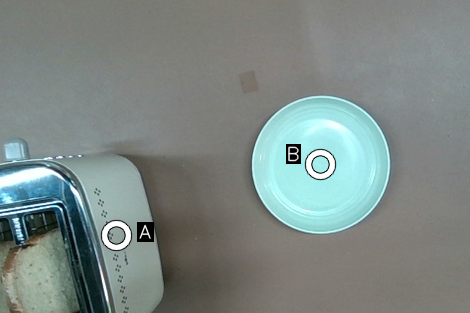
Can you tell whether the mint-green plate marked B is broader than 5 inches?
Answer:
yep
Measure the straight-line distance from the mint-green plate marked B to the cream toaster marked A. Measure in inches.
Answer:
11.5 inches
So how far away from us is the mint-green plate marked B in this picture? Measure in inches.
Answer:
22.2 inches
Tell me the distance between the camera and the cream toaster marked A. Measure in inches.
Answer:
17.8 inches
